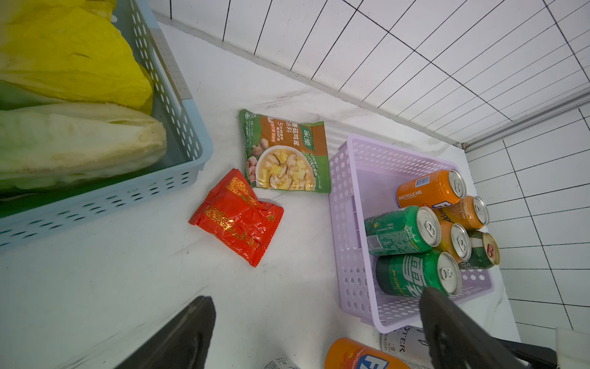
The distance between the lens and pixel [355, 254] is 11 in.
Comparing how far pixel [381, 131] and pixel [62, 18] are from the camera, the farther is pixel [381, 131].
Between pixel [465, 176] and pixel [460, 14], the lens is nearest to pixel [460, 14].
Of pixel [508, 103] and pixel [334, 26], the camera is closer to pixel [334, 26].
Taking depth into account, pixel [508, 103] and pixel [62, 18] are 33 in apart.
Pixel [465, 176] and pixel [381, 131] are 15 in apart.
